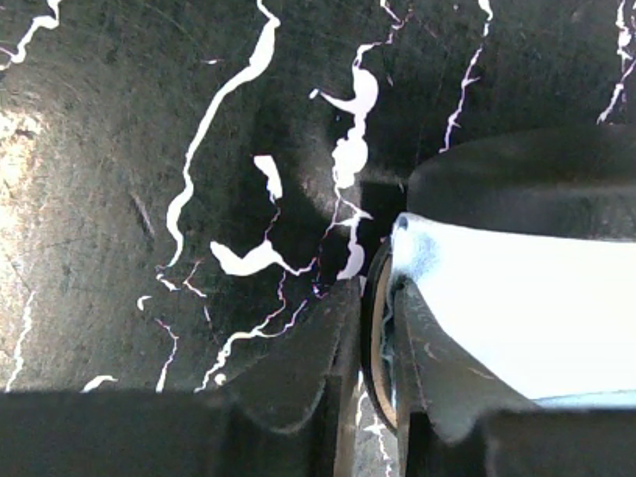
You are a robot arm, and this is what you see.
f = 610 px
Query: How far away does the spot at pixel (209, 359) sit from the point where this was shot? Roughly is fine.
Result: 15 centimeters.
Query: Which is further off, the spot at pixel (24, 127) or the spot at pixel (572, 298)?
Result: The spot at pixel (572, 298).
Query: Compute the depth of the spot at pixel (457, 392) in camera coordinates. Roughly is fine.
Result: 8 centimeters.
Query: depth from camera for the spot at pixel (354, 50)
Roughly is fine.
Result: 14 centimeters.
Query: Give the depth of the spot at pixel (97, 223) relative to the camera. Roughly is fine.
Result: 14 centimeters.
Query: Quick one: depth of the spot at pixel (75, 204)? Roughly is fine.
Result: 14 centimeters.
